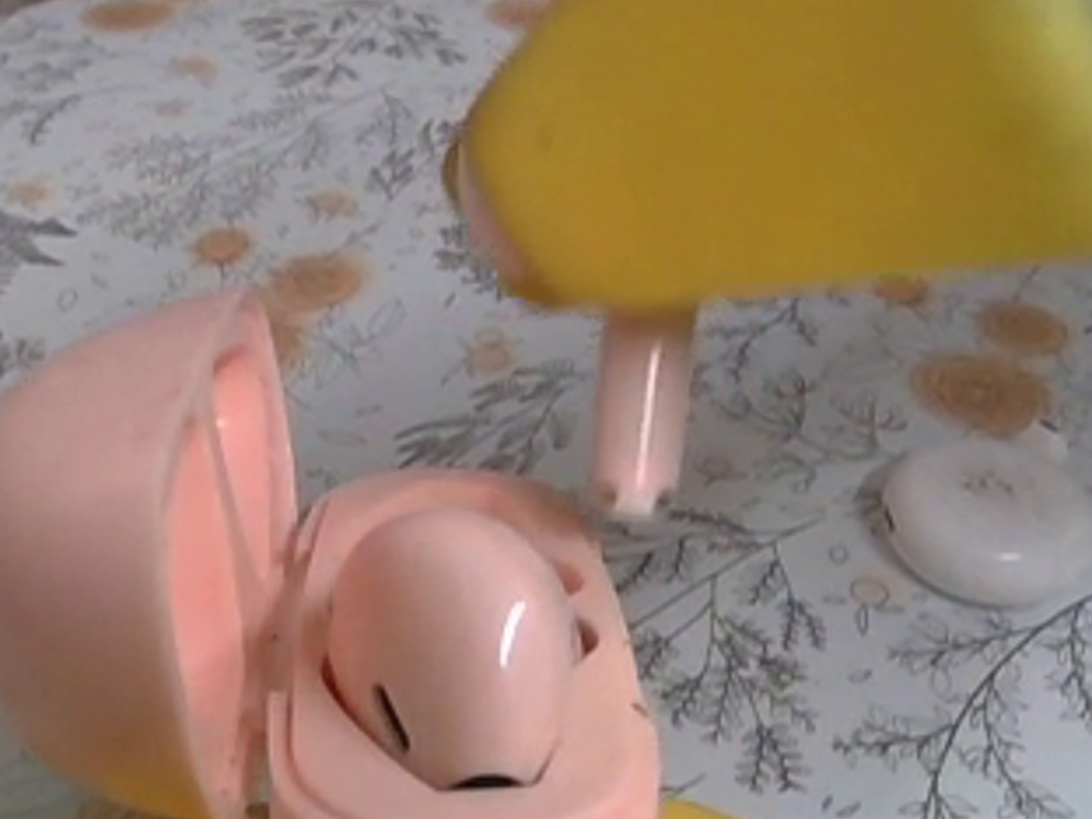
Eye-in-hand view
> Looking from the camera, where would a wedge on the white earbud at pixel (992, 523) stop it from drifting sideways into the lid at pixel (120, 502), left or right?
left
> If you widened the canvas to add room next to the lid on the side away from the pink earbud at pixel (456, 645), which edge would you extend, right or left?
left
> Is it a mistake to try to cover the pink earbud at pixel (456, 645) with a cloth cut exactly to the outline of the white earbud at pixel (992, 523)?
no
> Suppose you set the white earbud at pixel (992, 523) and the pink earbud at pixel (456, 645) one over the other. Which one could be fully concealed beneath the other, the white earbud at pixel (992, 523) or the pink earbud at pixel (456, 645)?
the pink earbud
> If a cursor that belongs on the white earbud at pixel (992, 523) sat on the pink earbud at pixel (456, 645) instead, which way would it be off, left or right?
left
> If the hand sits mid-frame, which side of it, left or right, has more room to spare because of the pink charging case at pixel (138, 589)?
right
